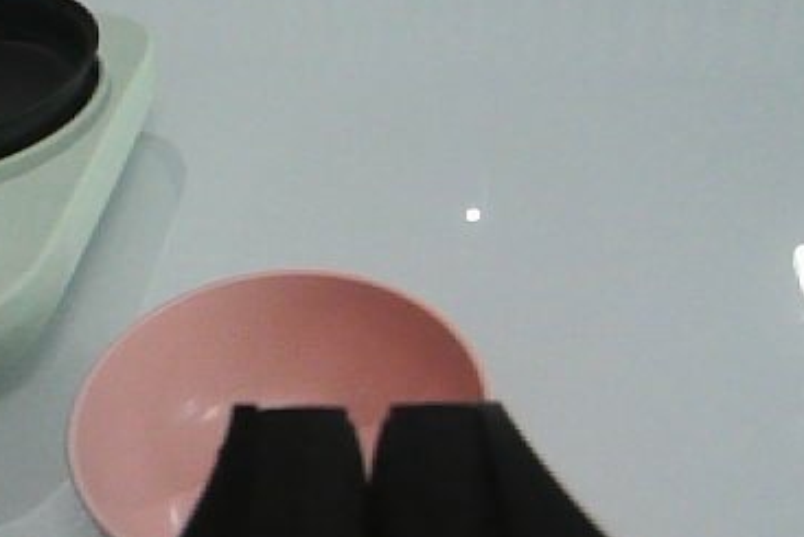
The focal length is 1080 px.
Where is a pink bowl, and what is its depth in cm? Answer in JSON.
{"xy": [283, 338], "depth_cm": 40.4}
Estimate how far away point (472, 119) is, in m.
0.601
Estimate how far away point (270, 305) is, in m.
0.402
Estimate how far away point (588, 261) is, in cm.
49.4
